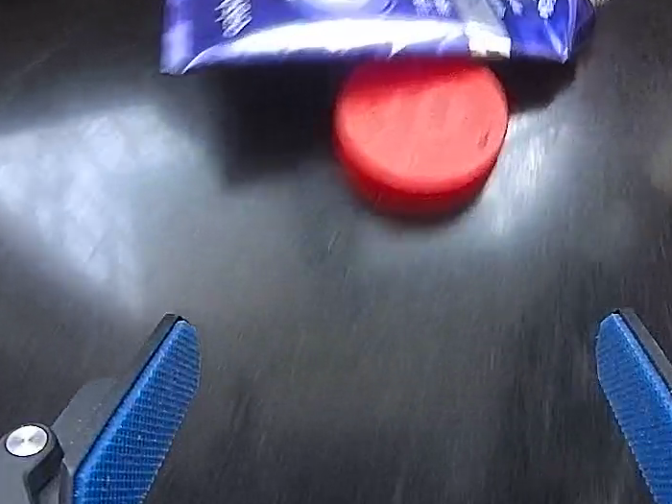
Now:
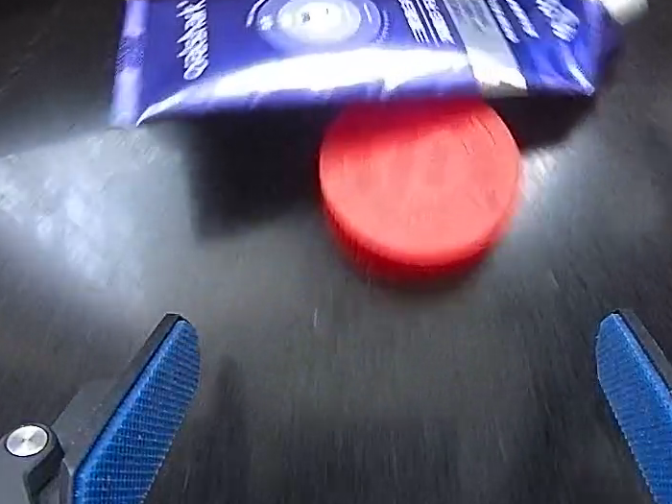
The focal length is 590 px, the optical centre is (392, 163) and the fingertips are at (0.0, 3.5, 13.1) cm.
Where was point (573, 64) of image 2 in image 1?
[554, 36]
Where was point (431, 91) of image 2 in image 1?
[432, 54]
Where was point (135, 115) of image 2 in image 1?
[183, 64]
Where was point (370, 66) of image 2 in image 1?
[380, 31]
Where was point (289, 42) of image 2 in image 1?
[312, 10]
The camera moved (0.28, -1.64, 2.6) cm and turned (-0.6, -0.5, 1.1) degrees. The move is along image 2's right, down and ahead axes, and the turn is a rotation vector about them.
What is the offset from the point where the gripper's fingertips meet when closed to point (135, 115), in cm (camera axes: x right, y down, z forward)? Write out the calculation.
Match in image 1: (183, 64)
Lens distortion: noticeable, but triangulation still works here
Corrected for the turn = (183, 64) rotated by (0.6, 0.5, -1.1) degrees = (186, 62)
Shift in y = 62 − 115 = -53 px
Pixels from centre = 62 − 163 = -101 px
Depth = (focal length × move down − pixels from centre × move ahead) ÷ shift = (590 × (-1.64) − (-101) × 2.6) ÷ (-53) = (-967.6 − (-262.6)) ÷ (-53) = -705 ÷ (-53) = 13.3 cm
Right of the camera ≈ -6.2 cm
Down from the camera ≈ -1.2 cm
Offset = (right, down, depth) − fingertips = (-6.2, -1.2, 13.3) − (0.0, 3.5, 13.1) = (-6.2, -4.7, 0.2) cm
Between the fingers? no
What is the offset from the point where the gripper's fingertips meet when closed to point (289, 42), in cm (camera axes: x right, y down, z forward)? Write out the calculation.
Match in image 1: (312, 10)
Lens distortion: too large to triangulate
Estimated depth ≈ 13.5 cm
Right of the camera = (x − centre x) × depth ÷ focal length = (289 − 392) × 13.5 ÷ 590 = -2.4 cm
Down from the camera = (y − centre y) × depth ÷ focal length = (42 − 163) × 13.5 ÷ 590 = -2.8 cm
Offset = (right, down, depth) − fingertips = (-2.4, -2.8, 13.5) − (0.0, 3.5, 13.1) = (-2.4, -6.3, 0.4) cm
Between the fingers? no
